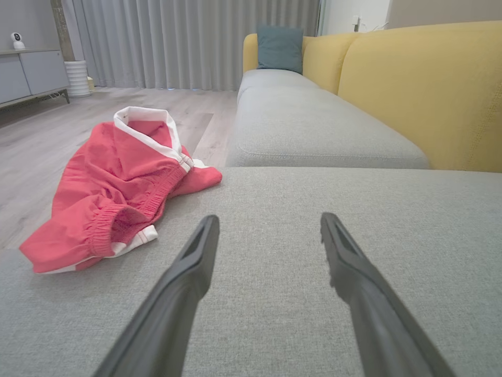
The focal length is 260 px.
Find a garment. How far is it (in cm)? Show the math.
Position in the image: (116, 191)
Endpoints: (32, 264), (178, 136)
Size in the image = √((178 − 32)² + (264 − 136)²) = 194 px
Actual size ≈ 22.4 cm
Distance = focal length × actual size ÷ size in the image = 260 × 22.4 ÷ 194 = 30.0 cm
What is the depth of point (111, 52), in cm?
322.3
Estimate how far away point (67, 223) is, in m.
0.240
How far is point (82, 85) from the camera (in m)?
2.733
